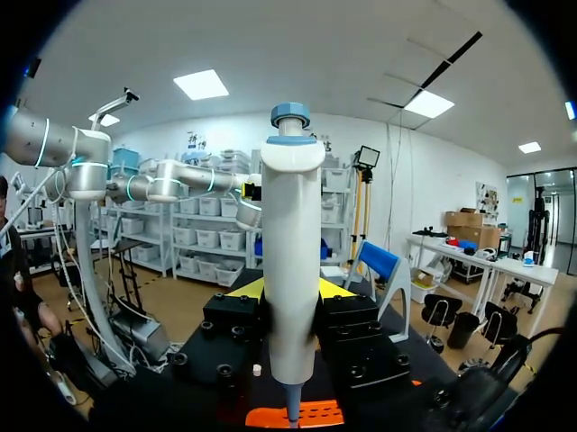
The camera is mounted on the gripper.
**Question:** Which is closer to the camera if you compare the spot at (170, 328) and the spot at (334, 245)? Tell me briefly.
**Answer:** The spot at (170, 328) is nearer the lens.

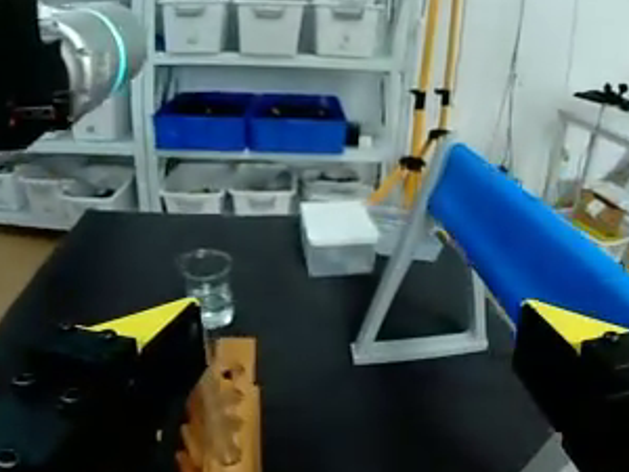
**Question:** Which is closer to the camera if you compare the spot at (84, 240) and the spot at (441, 384)? Tell me briefly.
**Answer:** The spot at (441, 384) is nearer the lens.

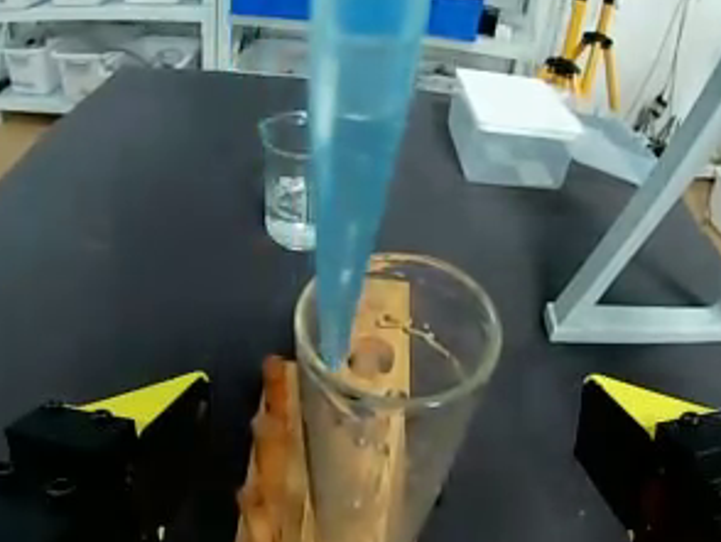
**Question:** Which is closer to the camera if you compare the spot at (587, 153) and the spot at (28, 133)? Tell me briefly.
**Answer:** The spot at (587, 153) is nearer the lens.

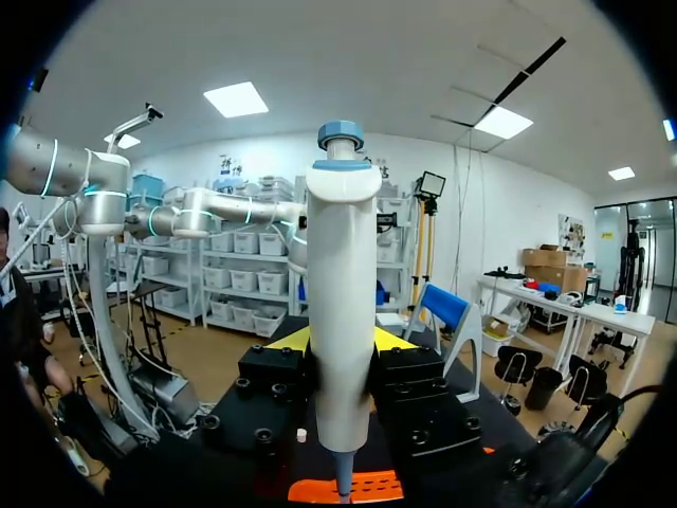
**Question:** Which is closer to the camera if you compare the spot at (515, 210) and the spot at (218, 116)? Tell me briefly.
**Answer:** The spot at (218, 116) is nearer the lens.

